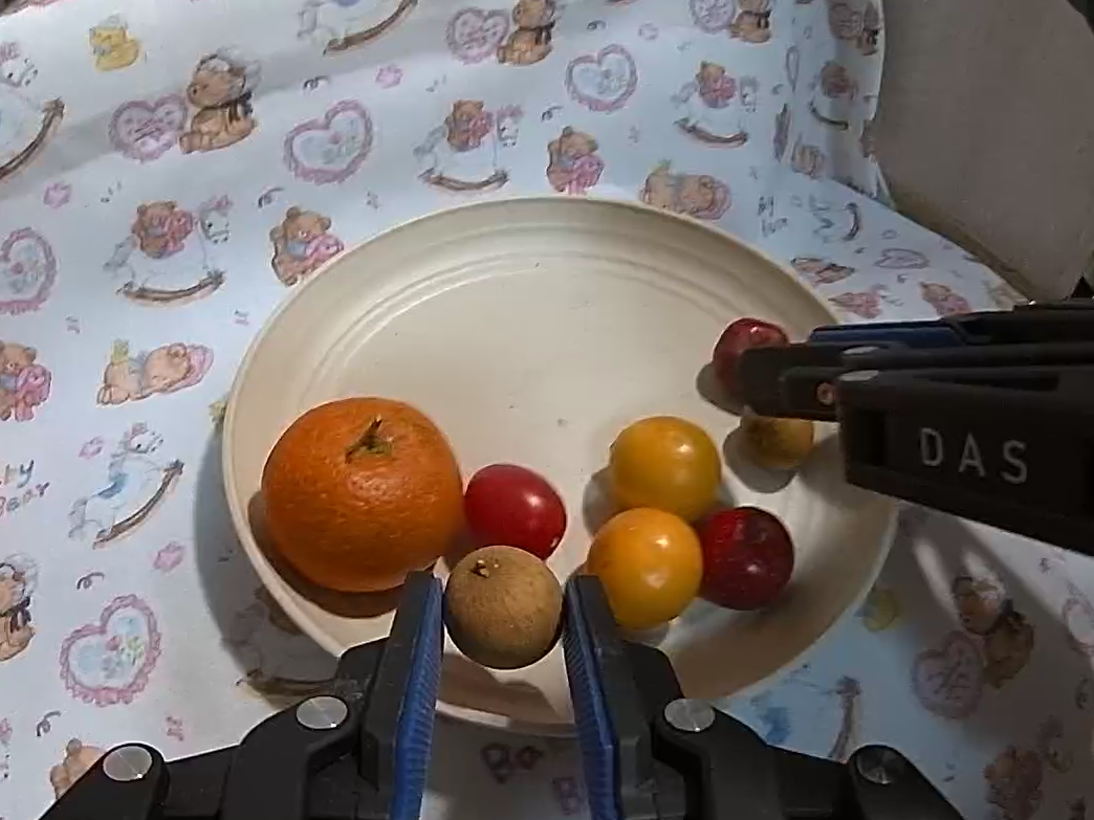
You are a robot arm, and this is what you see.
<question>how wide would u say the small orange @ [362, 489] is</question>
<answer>1.9 inches</answer>
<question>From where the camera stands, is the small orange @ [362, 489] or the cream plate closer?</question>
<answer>the small orange</answer>
